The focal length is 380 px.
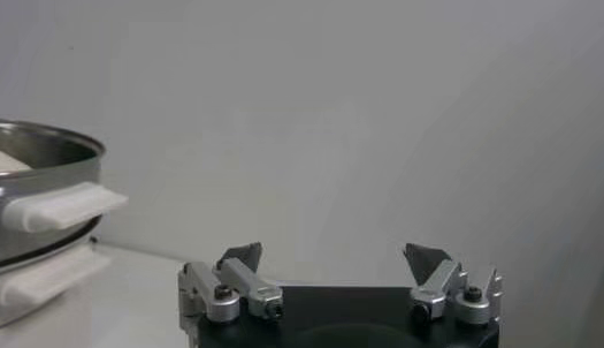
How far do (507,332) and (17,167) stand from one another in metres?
0.72

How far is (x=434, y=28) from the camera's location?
20.92 inches

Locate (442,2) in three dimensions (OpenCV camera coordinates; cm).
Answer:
(20.1, -24.5, 52.2)

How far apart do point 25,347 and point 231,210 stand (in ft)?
1.09

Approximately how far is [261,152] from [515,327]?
503 mm

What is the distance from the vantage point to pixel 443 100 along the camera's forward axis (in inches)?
21.65

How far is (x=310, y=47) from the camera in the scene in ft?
1.87

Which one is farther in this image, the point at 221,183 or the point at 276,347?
the point at 221,183

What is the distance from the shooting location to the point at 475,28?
20.55 inches

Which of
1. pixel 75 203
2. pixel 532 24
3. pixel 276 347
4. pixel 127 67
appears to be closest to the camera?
pixel 276 347

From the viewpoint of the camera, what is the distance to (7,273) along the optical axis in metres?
0.30

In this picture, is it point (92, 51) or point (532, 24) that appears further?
point (92, 51)

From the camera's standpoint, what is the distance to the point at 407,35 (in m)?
0.54

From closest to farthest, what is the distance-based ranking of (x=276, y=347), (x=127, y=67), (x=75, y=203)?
(x=276, y=347)
(x=75, y=203)
(x=127, y=67)

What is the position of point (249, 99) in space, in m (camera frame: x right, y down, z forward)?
(-0.084, -0.118, 0.600)

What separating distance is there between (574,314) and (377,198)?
1.196ft

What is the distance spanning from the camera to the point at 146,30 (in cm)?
61.0

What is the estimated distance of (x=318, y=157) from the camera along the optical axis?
0.60 meters

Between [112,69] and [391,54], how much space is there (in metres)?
0.46

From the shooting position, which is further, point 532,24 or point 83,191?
point 532,24

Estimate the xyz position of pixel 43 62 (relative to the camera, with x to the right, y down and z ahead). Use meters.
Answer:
(-0.440, -0.189, 0.648)

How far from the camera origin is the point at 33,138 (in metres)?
0.47

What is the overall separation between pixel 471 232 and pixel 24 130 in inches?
24.99
